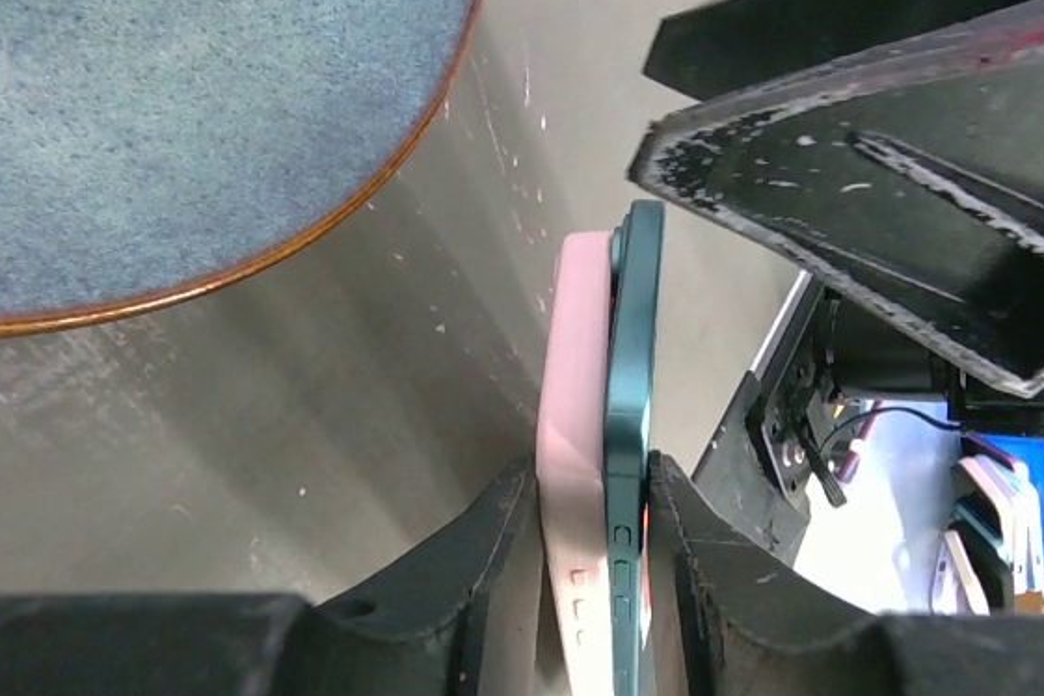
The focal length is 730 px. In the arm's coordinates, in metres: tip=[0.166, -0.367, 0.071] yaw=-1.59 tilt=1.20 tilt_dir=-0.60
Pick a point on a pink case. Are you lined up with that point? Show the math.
Pink case: pixel (575, 360)
Where the gripper would land if it went straight down: (409, 458)
Offset right in the picture ≈ -0.018 m (as if seen from straight overhead; perspective puts the point's pixel right of the landing spot)
Offset up in the picture ≈ 0.022 m
Picture right, in the arm's axes = (cos(yaw), sin(yaw)) = (cos(-1.59), sin(-1.59)) = (-0.019, -1.000)
Picture up, in the arm's axes = (-sin(yaw), cos(yaw)) = (1.000, -0.019)
Move = offset right * picture right + offset up * picture up = -0.018 * (-0.019, -1.000) + 0.022 * (1.000, -0.019) = (0.022, 0.018) m
New position = tip + move = (0.166, -0.367) + (0.022, 0.018) = (0.188, -0.349) m
Distance to move = sqrt(0.022^2 + 0.018^2) = 0.028 m
Lined up (within 0.02 m)? 0.028 >= 0.02, so no
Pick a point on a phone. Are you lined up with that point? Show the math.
Phone: pixel (635, 360)
Where the gripper would land if it went straight down: (409, 458)
Offset right in the picture ≈ -0.017 m (as if seen from straight overhead; perspective puts the point's pixel right of the landing spot)
Offset up in the picture ≈ 0.022 m
Picture right, in the arm's axes = (cos(yaw), sin(yaw)) = (cos(-1.59), sin(-1.59)) = (-0.019, -1.000)
Picture up, in the arm's axes = (-sin(yaw), cos(yaw)) = (1.000, -0.019)
Move = offset right * picture right + offset up * picture up = -0.017 * (-0.019, -1.000) + 0.022 * (1.000, -0.019) = (0.022, 0.017) m
New position = tip + move = (0.166, -0.367) + (0.022, 0.017) = (0.188, -0.350) m
Distance to move = sqrt(0.022^2 + 0.017^2) = 0.028 m
Lined up (within 0.02 m)? 0.028 >= 0.02, so no
